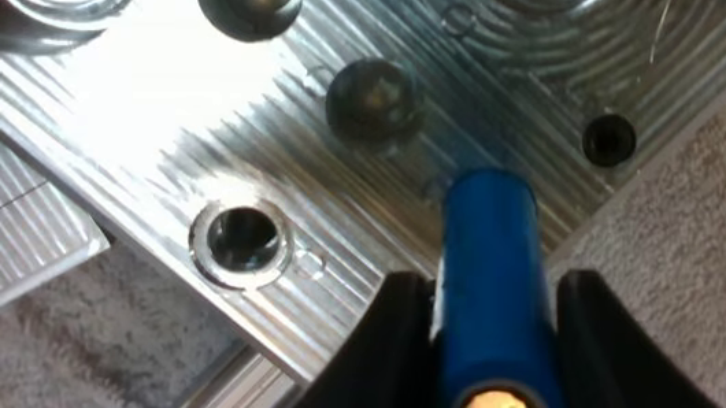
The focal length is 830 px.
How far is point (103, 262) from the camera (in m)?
0.220
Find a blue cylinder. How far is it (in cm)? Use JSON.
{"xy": [497, 333], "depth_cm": 9.9}
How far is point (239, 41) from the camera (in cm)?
15.2
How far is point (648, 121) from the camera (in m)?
0.161
